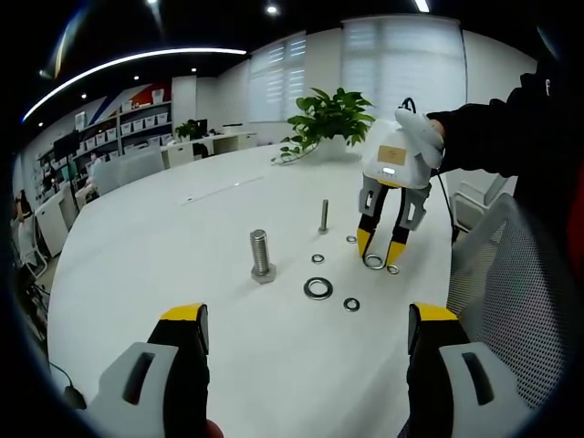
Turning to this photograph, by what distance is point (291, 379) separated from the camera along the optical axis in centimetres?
12.8

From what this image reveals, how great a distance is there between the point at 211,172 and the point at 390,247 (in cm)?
70.0

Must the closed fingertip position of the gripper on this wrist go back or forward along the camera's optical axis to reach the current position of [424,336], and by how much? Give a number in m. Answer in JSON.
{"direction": "back", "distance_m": 0.049}

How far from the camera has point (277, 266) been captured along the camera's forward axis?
25.8 centimetres

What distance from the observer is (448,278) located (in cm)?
23.0

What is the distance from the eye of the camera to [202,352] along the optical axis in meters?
0.071

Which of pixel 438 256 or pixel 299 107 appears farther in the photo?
pixel 299 107

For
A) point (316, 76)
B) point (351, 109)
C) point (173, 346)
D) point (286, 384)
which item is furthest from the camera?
point (316, 76)

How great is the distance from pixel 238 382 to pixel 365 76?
265.7 cm

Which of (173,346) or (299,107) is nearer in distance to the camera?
(173,346)

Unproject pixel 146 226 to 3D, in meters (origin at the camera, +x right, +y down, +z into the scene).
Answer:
(-0.351, 0.008, 0.327)

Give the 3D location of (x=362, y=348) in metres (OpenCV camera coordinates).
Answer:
(0.058, 0.123, 0.155)

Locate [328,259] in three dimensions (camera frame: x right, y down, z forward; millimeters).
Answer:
(36, 53, 273)

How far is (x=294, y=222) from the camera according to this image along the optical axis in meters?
0.363

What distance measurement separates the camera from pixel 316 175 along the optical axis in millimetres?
636

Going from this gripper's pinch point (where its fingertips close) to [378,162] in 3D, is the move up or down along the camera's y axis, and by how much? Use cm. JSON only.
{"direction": "up", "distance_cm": 11.1}

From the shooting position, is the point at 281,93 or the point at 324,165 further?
the point at 281,93

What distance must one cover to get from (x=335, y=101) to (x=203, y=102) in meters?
4.575

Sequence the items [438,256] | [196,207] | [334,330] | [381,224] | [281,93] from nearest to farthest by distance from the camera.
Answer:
[334,330], [438,256], [381,224], [196,207], [281,93]

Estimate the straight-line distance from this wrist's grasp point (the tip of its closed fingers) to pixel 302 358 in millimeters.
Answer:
74

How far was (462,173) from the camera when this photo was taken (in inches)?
56.64

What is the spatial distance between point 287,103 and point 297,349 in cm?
323.4

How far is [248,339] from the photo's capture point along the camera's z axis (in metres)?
0.160

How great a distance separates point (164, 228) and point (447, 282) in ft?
1.713

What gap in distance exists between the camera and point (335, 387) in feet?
0.395

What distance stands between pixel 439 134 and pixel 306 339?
0.224 metres

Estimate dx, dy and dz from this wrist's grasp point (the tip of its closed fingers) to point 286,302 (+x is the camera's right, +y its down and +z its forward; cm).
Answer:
(-2.2, 3.2, 9.1)
